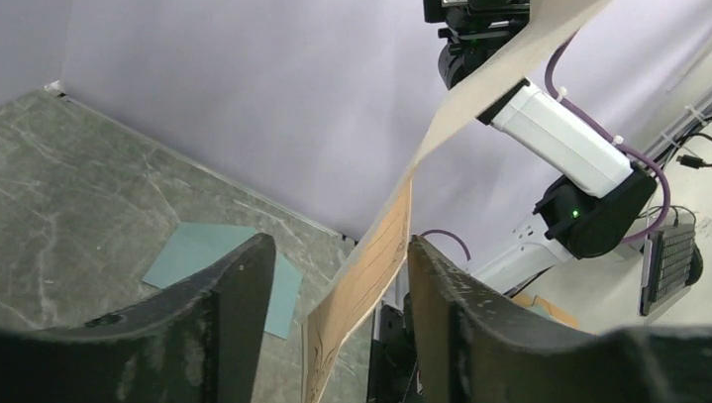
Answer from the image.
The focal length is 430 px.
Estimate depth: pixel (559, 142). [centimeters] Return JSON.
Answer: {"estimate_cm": 44.2}
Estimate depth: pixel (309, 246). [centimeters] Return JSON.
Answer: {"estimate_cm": 81.9}
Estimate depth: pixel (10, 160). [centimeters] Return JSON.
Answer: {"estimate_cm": 61.8}
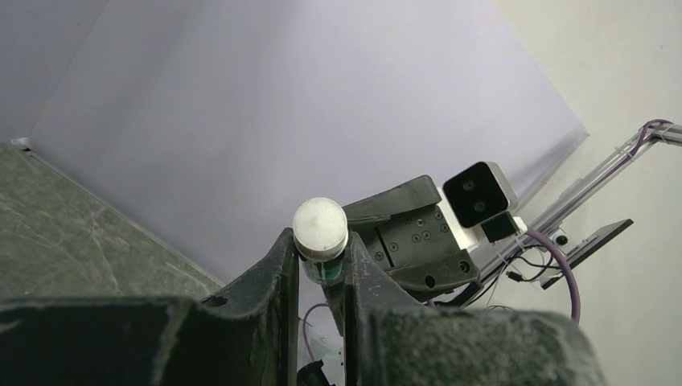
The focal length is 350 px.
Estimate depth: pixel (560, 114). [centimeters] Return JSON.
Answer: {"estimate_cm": 80.8}
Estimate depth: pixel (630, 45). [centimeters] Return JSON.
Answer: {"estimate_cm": 83.6}
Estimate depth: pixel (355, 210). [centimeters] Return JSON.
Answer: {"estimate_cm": 21.2}
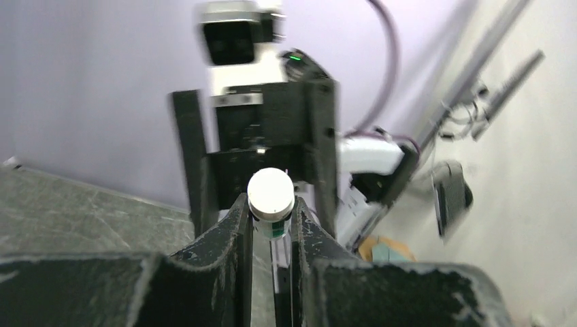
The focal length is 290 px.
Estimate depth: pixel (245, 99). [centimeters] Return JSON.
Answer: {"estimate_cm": 23.4}
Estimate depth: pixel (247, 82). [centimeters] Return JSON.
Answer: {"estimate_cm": 23.7}
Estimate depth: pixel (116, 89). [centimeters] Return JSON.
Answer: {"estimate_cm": 71.2}
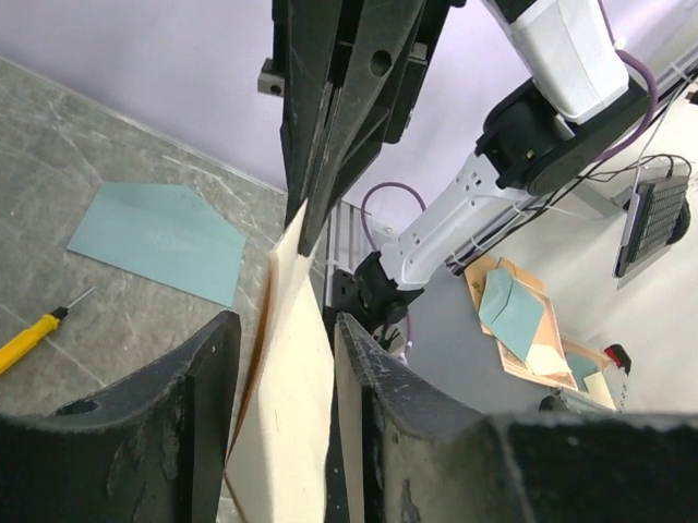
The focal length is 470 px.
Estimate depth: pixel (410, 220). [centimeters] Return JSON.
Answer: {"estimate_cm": 97.4}
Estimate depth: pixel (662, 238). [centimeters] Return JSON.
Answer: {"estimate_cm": 90.8}
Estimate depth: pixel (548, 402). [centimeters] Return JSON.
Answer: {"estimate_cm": 87.8}
